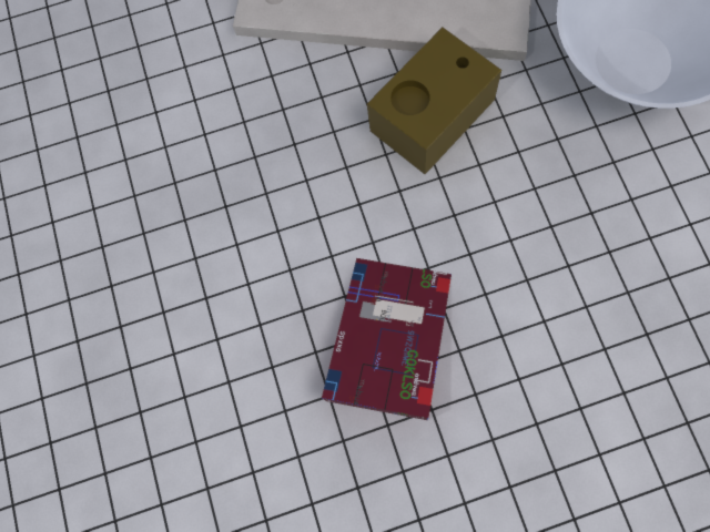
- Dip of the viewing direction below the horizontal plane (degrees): 73
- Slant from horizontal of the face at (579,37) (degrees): 53
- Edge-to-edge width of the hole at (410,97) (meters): 0.022
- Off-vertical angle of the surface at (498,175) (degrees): 90
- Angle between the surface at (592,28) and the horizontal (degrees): 52
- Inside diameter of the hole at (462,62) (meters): 0.008
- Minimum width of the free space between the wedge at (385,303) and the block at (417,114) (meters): 0.059
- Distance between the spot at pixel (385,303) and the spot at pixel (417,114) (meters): 0.108
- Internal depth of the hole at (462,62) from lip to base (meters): 0.010
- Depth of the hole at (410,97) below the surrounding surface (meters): 0.006
